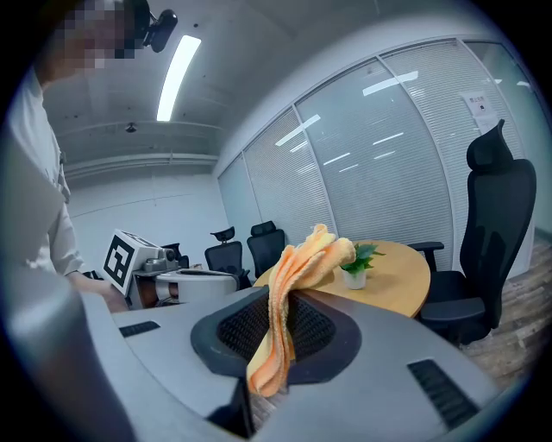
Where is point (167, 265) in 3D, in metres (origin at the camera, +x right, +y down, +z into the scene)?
(-0.171, 0.071, 0.162)

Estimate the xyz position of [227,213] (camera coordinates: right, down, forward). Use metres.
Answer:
(-1.091, -0.144, 2.732)

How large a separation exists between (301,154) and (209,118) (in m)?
2.512

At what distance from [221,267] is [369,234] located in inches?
66.63

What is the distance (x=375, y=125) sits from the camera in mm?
836

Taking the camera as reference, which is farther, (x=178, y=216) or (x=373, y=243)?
(x=178, y=216)

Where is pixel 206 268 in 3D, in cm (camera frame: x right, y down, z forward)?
(-145.5, 98.3, 240.4)

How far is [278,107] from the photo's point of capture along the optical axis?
1.421 m

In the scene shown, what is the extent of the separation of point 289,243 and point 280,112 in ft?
5.681

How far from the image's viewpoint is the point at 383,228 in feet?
3.221

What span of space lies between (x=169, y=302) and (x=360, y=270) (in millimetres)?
543

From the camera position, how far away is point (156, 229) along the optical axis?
207.6 centimetres

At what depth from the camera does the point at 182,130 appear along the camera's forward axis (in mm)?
2167

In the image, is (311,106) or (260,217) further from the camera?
(260,217)

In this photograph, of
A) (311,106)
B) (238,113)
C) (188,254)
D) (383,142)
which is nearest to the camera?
(383,142)

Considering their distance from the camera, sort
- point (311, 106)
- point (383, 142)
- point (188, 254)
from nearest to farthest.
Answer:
point (383, 142) → point (311, 106) → point (188, 254)

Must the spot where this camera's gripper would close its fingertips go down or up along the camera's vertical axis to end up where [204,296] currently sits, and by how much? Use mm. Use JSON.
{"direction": "down", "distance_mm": 34}

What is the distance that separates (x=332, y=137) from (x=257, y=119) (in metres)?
1.252

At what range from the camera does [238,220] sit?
97.26 inches

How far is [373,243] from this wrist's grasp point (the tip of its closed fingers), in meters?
1.054

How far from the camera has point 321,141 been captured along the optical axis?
3.951 feet

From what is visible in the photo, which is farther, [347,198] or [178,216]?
[178,216]

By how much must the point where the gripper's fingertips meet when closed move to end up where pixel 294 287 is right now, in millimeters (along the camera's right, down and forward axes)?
(20, 0, -11)

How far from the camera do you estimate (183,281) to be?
124 millimetres

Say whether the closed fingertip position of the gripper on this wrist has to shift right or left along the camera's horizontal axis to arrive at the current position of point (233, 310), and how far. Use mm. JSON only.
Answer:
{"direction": "left", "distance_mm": 19}

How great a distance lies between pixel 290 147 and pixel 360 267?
4.855 feet

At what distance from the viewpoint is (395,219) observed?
0.899 m
